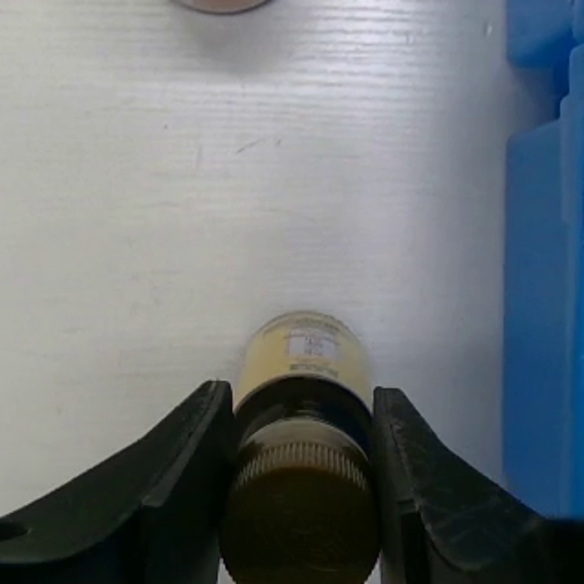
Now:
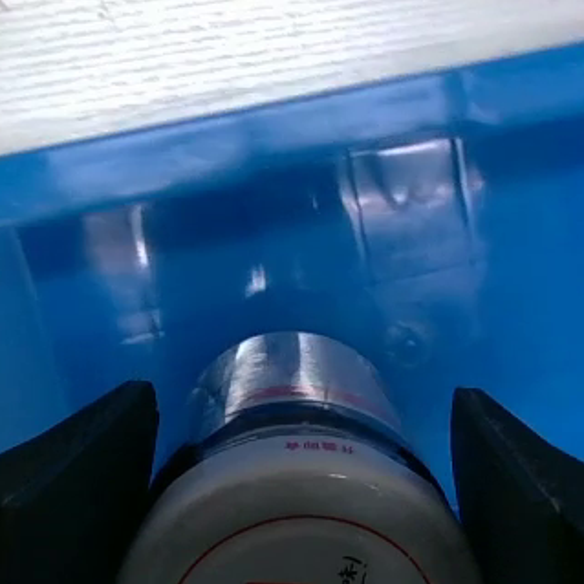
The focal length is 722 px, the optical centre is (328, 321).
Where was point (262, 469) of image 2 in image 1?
moved
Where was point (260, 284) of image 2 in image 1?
out of view
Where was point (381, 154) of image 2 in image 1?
out of view
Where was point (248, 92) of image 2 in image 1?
out of view
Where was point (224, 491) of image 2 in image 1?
moved
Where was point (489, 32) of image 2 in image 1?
out of view
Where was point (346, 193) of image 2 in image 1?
out of view
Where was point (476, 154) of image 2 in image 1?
out of view
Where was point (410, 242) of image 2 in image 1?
out of view
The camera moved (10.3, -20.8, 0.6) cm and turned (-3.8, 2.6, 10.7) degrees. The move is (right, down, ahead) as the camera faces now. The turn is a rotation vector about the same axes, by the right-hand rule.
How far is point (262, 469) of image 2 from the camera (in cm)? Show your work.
In image 1: it moved, so can't triangulate
Estimated depth ≈ 9.6 cm
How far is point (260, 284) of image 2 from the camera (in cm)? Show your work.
In image 1: out of view, so can't triangulate
Estimated depth ≈ 22.5 cm
